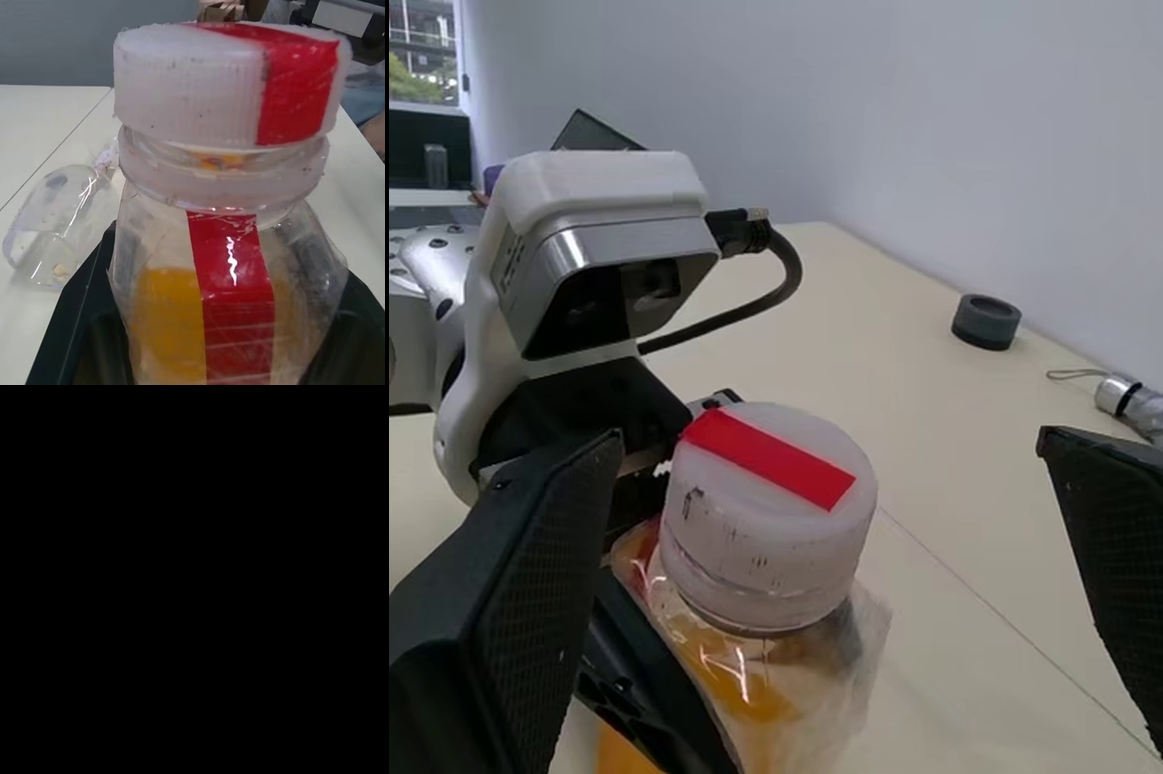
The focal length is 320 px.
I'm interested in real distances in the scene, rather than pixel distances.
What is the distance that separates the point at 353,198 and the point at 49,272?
28.6 centimetres

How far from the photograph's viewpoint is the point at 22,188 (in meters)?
0.337

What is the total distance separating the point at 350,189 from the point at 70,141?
35.0 cm

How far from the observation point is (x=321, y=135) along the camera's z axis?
0.214 feet

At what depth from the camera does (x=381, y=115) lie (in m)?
0.908

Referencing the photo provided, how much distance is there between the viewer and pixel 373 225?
0.290 metres

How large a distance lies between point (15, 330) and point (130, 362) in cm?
18.4

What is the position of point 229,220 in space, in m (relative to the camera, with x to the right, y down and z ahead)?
(0.007, 0.005, 0.062)

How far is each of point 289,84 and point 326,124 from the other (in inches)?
0.47

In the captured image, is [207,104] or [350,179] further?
[350,179]

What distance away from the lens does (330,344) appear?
66mm

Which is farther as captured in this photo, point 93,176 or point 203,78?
point 93,176

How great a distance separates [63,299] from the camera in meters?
0.063

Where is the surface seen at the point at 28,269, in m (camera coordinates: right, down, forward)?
(-0.125, 0.059, 0.234)

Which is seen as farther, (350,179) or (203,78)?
(350,179)

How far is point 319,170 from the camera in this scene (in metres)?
0.067

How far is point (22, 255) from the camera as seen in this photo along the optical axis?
0.232 metres

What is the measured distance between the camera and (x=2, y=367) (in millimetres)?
184

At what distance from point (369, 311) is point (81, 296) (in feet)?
0.187

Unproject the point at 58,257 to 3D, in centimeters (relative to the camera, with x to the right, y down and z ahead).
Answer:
(-10.2, 5.0, 23.6)
